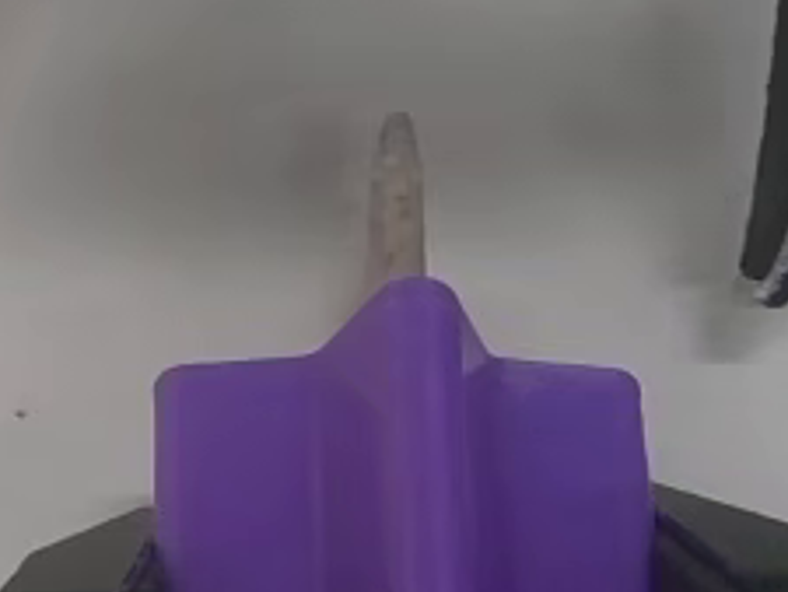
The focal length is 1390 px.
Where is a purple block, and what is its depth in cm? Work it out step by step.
Pixel: (404, 516)
Edges: (168, 578), (648, 558)
Apparent span = √((648 − 168)² + (578 − 558)²) = 480 px
Actual span ≈ 2.9 cm
Depth = focal length × actual span ÷ apparent span = 1390 × 2.9 ÷ 480 = 8.4 cm
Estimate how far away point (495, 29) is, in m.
0.133
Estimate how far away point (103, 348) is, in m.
0.113
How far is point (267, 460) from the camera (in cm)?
8.7
